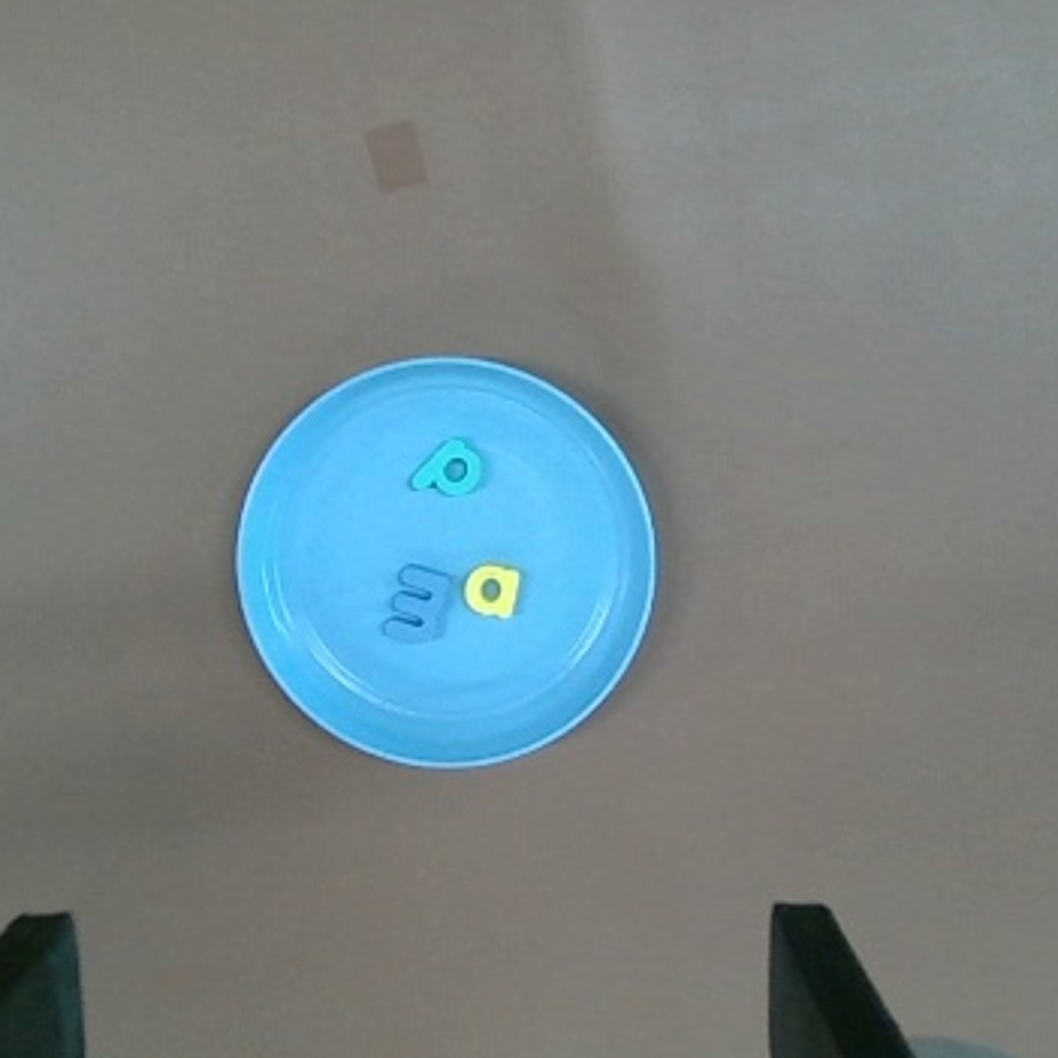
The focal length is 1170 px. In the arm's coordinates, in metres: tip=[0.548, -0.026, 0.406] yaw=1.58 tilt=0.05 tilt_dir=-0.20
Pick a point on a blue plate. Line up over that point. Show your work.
Blue plate: at (444, 522)
Where the gripper would land: (492, 500)
Error right in the image ~ -0.023 m
Error up in the image ~ -0.010 m
Image right, in the arm's axes = (cos(yaw), sin(yaw)) = (cos(1.58), sin(1.58)) = (-0.009, 1.000)
Image up, in the arm's axes = (-sin(yaw), cos(yaw)) = (-1.000, -0.009)
Move = error right * image right + error up * image up = -0.023 * (-0.009, 1.000) + (-0.010) * (-1.000, -0.009) = (0.010, -0.023) m
Goal = tip + move = (0.548, -0.026) + (0.010, -0.023) = (0.558, -0.049) m
Distance to move = sqrt(0.010**2 + (-0.023)**2) = 0.025 m
Lined up already (within 0.02 m)? 0.025 >= 0.02, so no
